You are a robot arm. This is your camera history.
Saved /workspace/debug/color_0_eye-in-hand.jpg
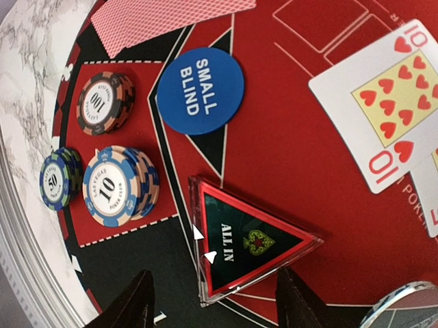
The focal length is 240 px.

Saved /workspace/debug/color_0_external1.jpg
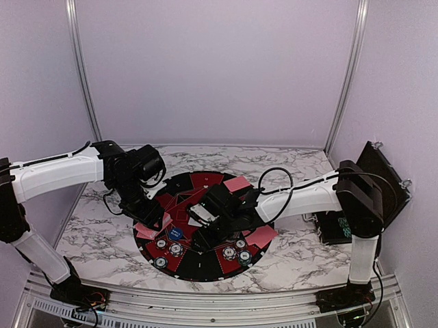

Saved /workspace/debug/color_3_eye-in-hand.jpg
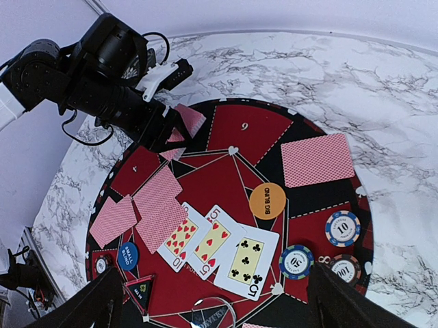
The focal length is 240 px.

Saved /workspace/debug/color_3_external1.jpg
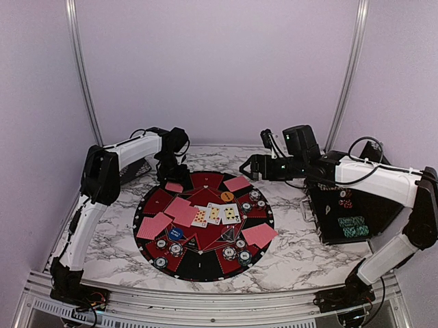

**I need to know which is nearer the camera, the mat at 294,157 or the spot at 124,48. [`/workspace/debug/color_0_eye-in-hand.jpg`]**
mat at 294,157

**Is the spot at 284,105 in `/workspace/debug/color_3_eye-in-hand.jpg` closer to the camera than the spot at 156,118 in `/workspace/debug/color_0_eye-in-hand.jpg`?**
no

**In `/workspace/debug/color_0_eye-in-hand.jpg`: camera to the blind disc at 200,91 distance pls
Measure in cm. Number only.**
11.7

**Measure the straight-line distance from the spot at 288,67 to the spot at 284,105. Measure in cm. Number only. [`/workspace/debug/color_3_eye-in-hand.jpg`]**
8.5

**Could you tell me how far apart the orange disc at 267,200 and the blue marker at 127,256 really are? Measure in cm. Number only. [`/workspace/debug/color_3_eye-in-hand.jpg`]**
24.4

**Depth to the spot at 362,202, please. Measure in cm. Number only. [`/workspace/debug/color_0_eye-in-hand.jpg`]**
9.4

